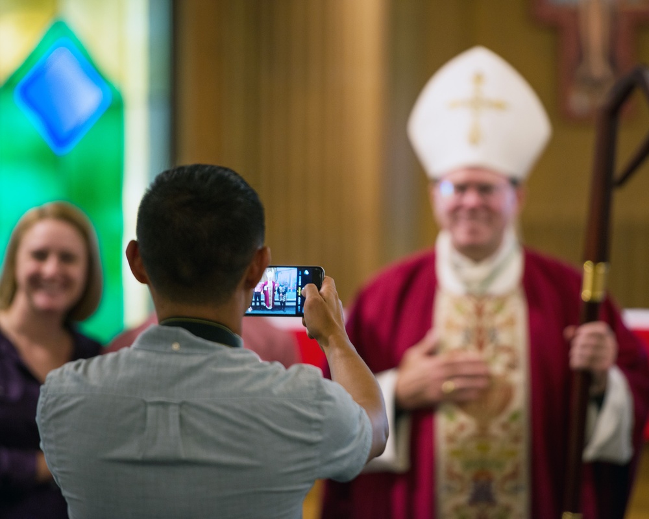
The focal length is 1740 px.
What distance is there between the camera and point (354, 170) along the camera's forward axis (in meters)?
9.76

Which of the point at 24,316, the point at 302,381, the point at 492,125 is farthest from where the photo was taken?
the point at 492,125

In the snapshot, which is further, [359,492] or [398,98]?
[398,98]

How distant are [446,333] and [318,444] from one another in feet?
13.2

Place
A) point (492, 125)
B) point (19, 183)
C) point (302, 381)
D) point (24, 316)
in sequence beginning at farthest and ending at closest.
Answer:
1. point (19, 183)
2. point (492, 125)
3. point (24, 316)
4. point (302, 381)

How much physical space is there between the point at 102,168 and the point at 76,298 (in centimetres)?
467

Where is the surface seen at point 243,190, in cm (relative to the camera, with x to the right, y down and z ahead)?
(-11, -9, 239)

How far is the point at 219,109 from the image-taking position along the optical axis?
33.2 feet

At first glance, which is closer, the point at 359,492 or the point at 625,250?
the point at 359,492

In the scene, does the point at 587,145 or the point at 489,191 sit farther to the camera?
the point at 587,145

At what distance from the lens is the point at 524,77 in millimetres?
11109

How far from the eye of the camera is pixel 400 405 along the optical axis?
19.8 ft

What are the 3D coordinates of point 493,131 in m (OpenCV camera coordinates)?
(0.65, -0.49, 6.67)

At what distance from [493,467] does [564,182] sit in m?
5.30

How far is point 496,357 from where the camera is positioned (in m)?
6.27

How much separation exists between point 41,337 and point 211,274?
3092mm

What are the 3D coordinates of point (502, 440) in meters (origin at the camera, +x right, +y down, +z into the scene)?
(0.62, 0.63, 6.06)

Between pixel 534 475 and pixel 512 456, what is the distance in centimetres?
11

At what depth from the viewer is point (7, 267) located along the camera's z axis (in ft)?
18.0

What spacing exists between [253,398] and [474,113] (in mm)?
4608

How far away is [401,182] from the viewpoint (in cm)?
1057

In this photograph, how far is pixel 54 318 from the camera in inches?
214

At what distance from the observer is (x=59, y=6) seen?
10016 millimetres
